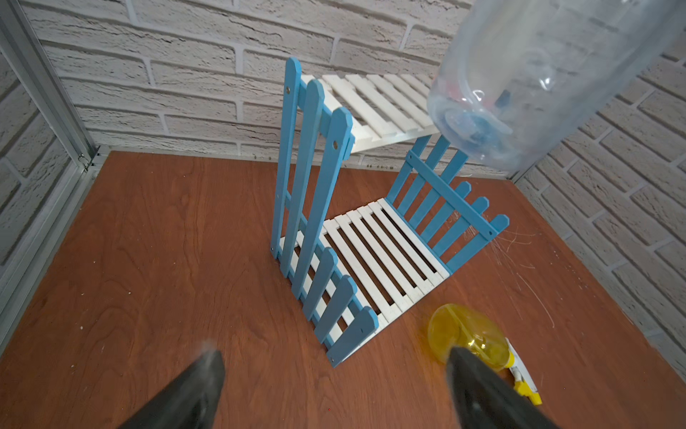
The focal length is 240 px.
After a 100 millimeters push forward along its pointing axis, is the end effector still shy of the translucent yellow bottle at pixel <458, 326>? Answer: Yes
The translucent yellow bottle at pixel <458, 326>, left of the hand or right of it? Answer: Right
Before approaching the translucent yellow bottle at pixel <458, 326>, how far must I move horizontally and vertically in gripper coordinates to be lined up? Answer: Right by 176 millimeters; down by 198 millimeters
